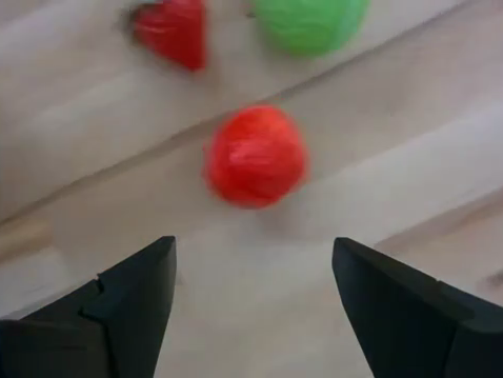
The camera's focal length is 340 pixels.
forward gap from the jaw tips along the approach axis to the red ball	0.035 m
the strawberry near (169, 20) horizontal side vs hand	left
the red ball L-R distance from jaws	0.003 m right
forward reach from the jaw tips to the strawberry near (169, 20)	0.057 m
